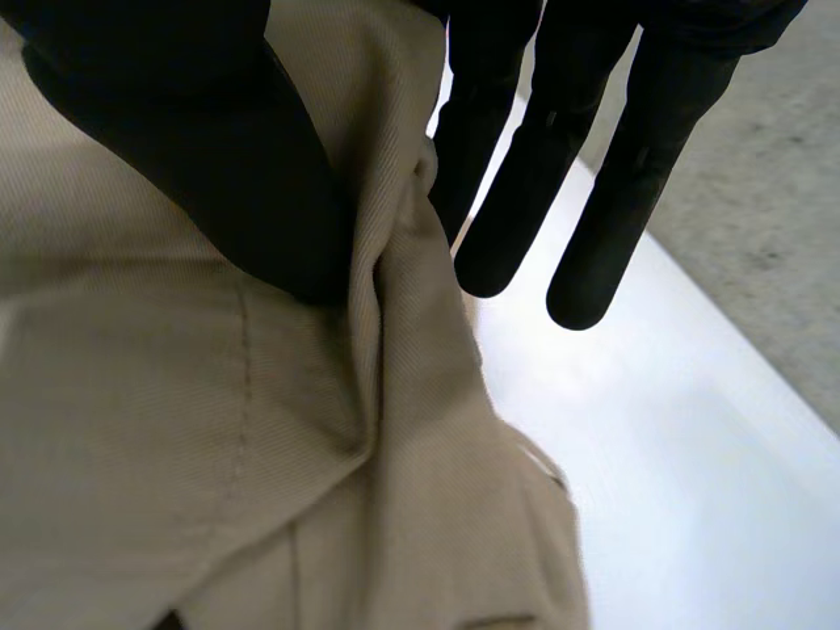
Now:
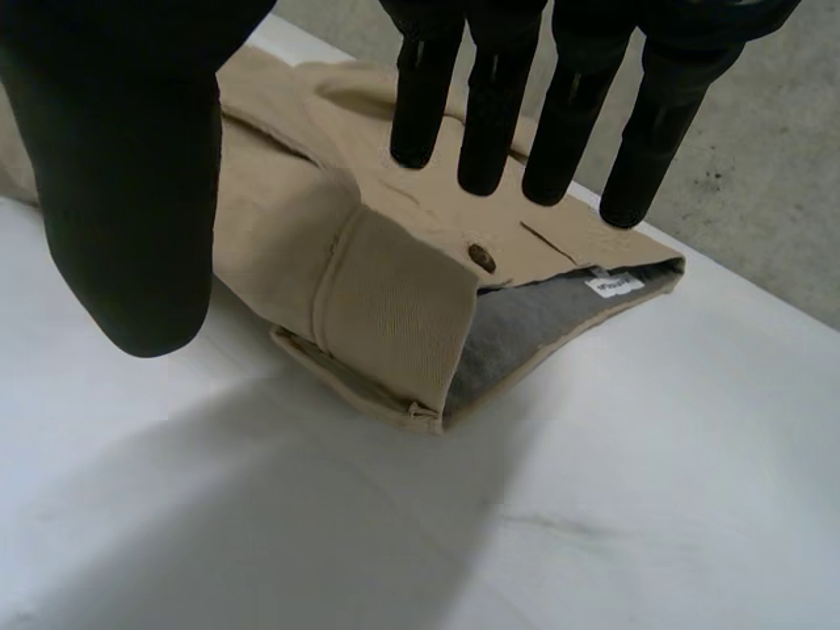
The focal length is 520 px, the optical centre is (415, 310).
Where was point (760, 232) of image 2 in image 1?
[794, 321]
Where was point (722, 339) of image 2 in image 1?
[700, 418]
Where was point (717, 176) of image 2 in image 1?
[771, 255]
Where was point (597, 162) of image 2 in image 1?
[662, 207]
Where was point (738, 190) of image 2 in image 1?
[786, 275]
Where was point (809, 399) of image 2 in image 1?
[754, 494]
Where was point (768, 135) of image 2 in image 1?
[834, 232]
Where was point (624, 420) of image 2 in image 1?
[564, 471]
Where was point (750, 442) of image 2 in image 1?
[670, 518]
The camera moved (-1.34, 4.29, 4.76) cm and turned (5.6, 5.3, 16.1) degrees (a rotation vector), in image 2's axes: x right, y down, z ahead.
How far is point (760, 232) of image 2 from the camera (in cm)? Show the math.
Same point in image 1: (794, 321)
Lens distortion: small
With the camera's turn undone = (794, 321) rotated by (-5.6, -5.3, -16.1) degrees = (720, 276)
Shift in y = 276 − 232 = 44 px
Pixels from centre = 276 − 310 = -34 px
Depth = (focal length × move down − pixels from centre × move ahead) ÷ shift = (520 × 4.29 − (-34) × 4.76) ÷ 44 = (2230.8 − (-161.84)) ÷ 44 = 2392.64 ÷ 44 = 54.4 cm
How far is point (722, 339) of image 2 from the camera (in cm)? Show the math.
Same point in image 1: (700, 418)
Lens distortion: small
With the camera's turn undone = (700, 418) rotated by (-5.6, -5.3, -16.1) degrees = (670, 390)
Shift in x = 670 − 722 = -52 px
Pixels from centre = 670 − 415 = 255 px
Depth = (focal length × move right − pixels from centre × move ahead) ÷ shift = (520 × (-1.34) − 255 × 4.76) ÷ (-52) = (-696.8 − 1213.8) ÷ (-52) = -1910.6 ÷ (-52) = 36.7 cm
